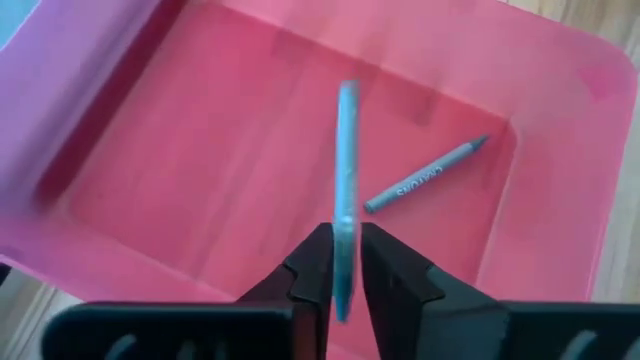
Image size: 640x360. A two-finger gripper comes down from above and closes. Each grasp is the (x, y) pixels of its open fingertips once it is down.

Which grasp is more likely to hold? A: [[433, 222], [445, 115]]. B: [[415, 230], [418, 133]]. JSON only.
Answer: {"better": "B", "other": "blocked"}

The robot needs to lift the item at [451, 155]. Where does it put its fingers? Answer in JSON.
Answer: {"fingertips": [[412, 153], [440, 195]]}

